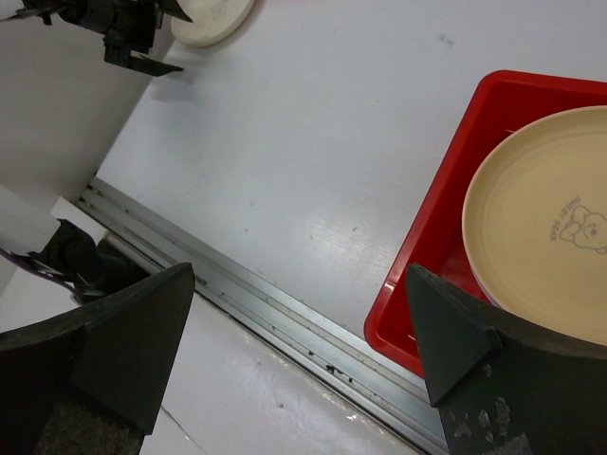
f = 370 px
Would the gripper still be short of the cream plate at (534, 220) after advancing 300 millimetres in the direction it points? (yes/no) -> No.
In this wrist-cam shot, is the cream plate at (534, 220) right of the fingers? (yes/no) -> Yes.
